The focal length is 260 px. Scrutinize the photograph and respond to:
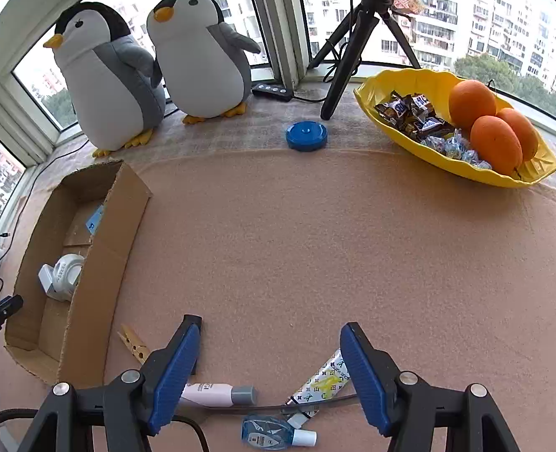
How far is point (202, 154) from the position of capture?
0.322 meters

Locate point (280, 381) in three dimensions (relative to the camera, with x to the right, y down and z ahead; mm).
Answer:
(3, 118, 173)

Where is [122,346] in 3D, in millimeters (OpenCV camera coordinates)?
(-157, 117, 205)

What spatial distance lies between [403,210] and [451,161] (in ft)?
0.229

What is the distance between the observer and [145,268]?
24.7cm

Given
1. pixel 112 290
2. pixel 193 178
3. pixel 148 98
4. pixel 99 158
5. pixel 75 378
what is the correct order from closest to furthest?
1. pixel 75 378
2. pixel 112 290
3. pixel 193 178
4. pixel 148 98
5. pixel 99 158

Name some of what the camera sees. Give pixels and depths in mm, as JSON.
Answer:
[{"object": "desk", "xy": [309, 240], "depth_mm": 232}]

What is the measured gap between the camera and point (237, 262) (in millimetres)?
232

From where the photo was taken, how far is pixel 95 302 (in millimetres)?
197

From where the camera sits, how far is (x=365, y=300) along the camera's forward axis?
19.6cm

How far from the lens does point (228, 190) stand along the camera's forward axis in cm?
28.0

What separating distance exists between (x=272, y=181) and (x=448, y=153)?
19.8cm

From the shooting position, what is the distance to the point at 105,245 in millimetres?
217

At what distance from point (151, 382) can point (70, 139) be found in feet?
2.437

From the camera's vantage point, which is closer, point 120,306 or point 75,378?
point 75,378

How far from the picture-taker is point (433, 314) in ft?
0.583

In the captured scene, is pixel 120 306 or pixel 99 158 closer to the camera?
pixel 120 306

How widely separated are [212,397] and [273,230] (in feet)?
0.515
